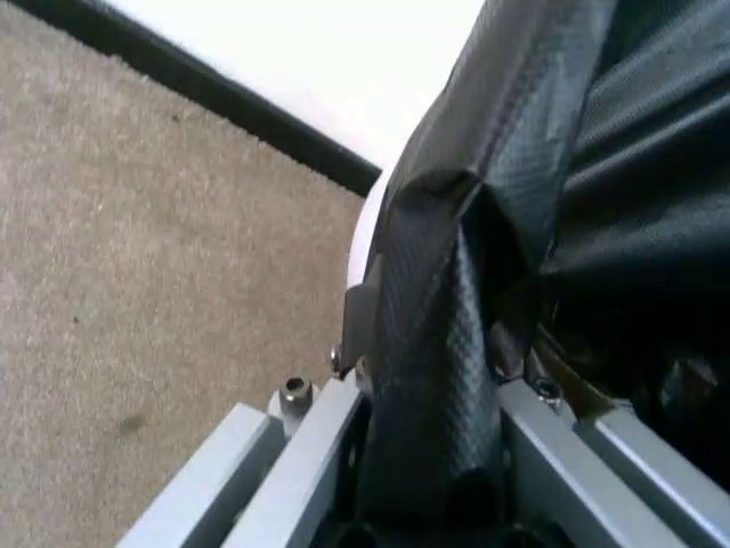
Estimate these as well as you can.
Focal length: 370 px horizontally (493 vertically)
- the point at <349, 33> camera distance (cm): 41
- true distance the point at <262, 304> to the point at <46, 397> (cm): 21
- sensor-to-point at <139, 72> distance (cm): 45
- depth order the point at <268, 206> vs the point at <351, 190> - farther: point at <351, 190>
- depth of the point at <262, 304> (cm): 45
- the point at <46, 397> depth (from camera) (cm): 31
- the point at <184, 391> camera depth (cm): 37
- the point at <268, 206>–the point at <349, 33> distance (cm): 19
